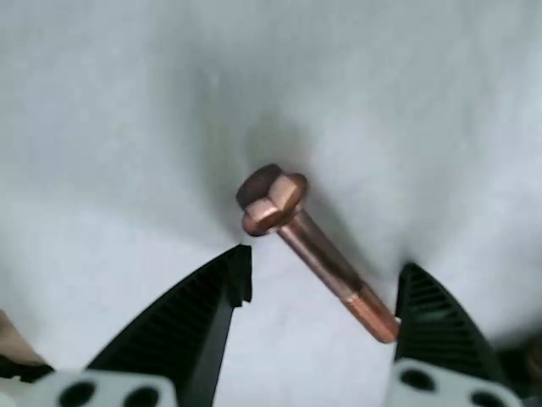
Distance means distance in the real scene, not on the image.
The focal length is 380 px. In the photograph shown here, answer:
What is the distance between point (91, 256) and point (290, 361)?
0.090m

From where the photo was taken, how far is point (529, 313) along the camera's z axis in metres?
0.123

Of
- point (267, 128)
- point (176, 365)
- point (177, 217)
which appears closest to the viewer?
point (176, 365)

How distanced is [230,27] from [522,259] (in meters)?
0.106

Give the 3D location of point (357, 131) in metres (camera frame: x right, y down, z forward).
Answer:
(0.024, -0.020, 0.105)

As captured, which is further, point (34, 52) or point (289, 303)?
point (289, 303)

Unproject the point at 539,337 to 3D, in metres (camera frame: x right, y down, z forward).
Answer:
(0.089, 0.044, 0.127)

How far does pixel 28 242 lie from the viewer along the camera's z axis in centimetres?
15.1

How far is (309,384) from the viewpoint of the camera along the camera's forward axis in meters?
0.163

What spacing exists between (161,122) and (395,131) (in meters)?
0.067

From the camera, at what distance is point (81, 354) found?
0.183m

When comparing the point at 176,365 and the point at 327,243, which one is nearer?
the point at 176,365

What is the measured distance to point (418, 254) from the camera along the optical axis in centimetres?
12.1

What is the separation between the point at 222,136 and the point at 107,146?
0.039 metres

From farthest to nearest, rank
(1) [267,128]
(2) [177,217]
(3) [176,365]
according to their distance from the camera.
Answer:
(2) [177,217]
(1) [267,128]
(3) [176,365]

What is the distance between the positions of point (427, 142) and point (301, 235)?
0.044 metres

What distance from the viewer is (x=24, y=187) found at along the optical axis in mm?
137

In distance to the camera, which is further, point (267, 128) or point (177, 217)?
point (177, 217)

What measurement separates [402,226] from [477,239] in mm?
21

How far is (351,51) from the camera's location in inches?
3.75

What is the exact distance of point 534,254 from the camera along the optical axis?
112mm

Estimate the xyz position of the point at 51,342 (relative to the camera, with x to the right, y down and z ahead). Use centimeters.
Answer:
(-10.5, 6.7, 18.3)

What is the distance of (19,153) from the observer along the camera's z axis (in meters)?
0.130
